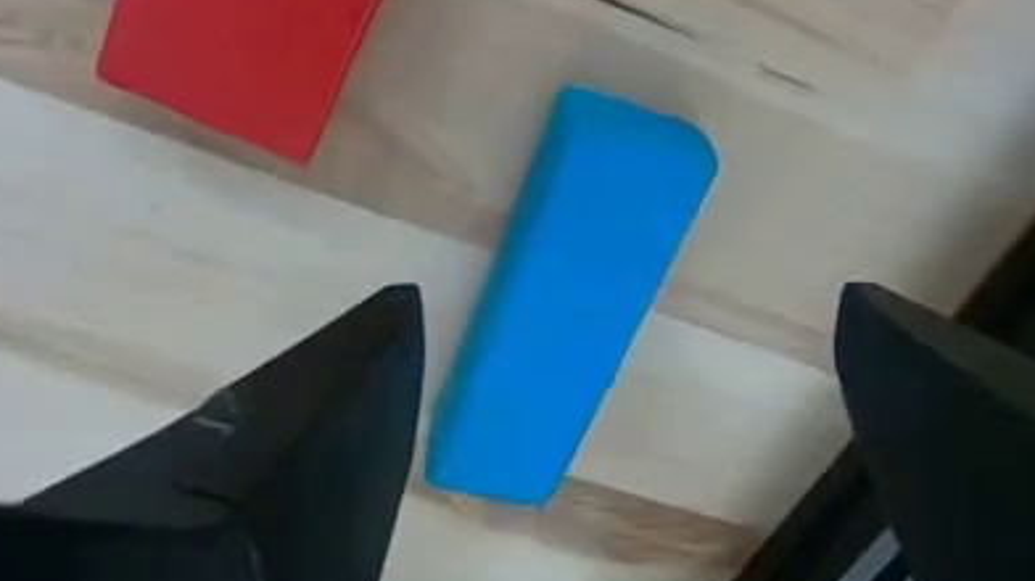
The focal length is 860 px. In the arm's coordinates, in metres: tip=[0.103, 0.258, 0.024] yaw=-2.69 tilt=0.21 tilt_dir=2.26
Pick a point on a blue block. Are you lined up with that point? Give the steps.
Blue block: pixel (621, 165)
Going straight down, the gripper lands at: (634, 234)
Offset right in the image ≈ -0.002 m
Offset up in the image ≈ 0.011 m
Image right, in the arm's axes = (cos(yaw), sin(yaw)) = (cos(-2.69), sin(-2.69)) = (-0.900, -0.436)
Image up, in the arm's axes = (-sin(yaw), cos(yaw)) = (0.436, -0.900)
Move = offset right * image right + offset up * image up = -0.002 * (-0.900, -0.436) + 0.011 * (0.436, -0.900) = (0.007, -0.009) m
New position = tip + move = (0.103, 0.258) + (0.007, -0.009) = (0.110, 0.249) m
Length of the move = sqrt(0.007^2 + (-0.009)^2) = 0.011 m
Lined up (within 0.02 m)? 0.011 < 0.02, so yes
